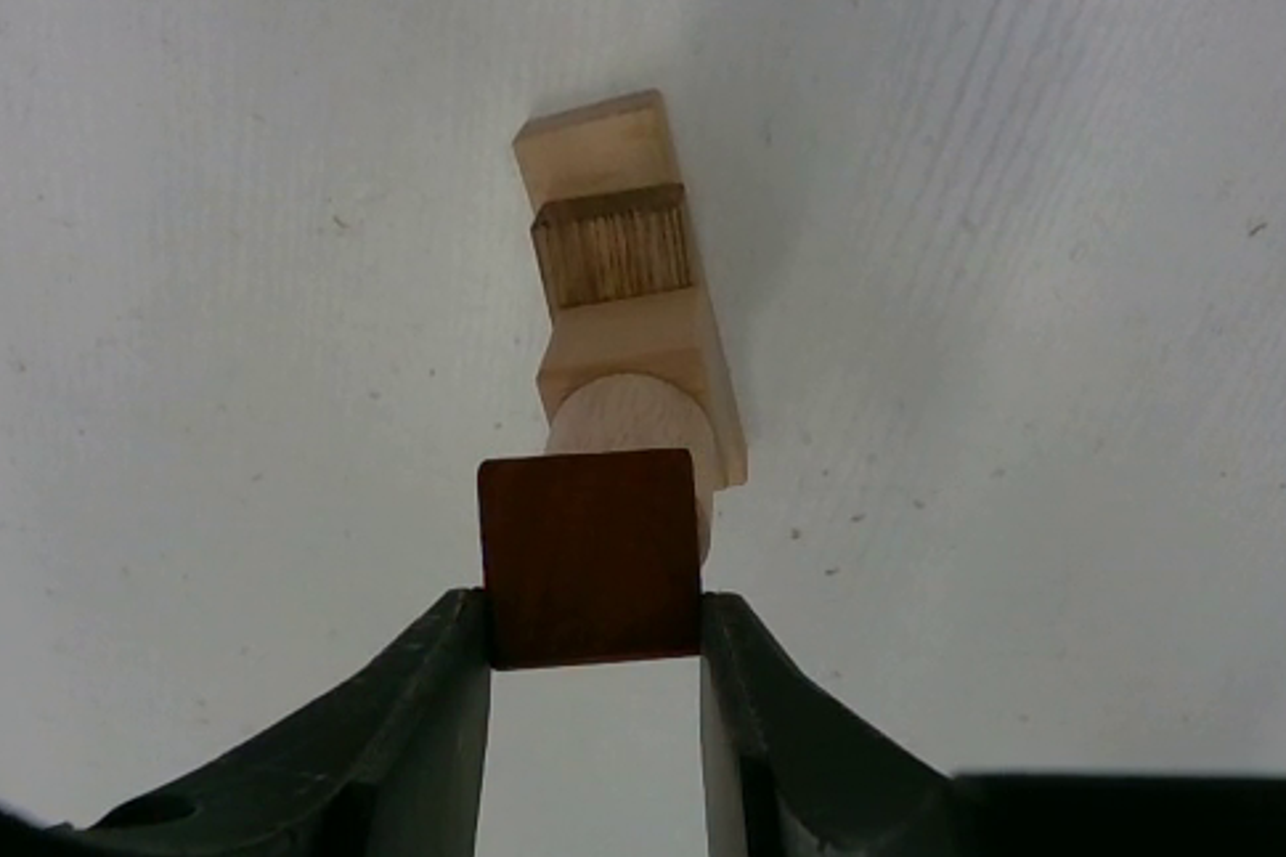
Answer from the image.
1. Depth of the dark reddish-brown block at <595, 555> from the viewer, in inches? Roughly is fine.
6 inches
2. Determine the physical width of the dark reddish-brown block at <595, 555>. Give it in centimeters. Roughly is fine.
3 centimeters
